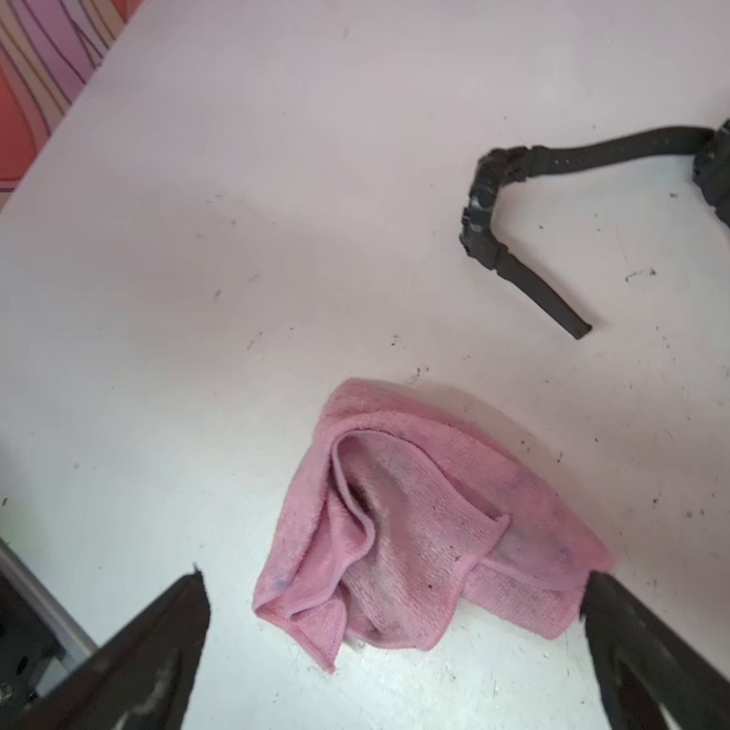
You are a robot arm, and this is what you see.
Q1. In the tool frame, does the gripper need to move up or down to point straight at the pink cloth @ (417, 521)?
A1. down

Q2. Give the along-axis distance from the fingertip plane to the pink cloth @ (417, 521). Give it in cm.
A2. 9.7 centimetres

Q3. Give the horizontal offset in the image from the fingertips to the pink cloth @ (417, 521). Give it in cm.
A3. right: 0.8 centimetres

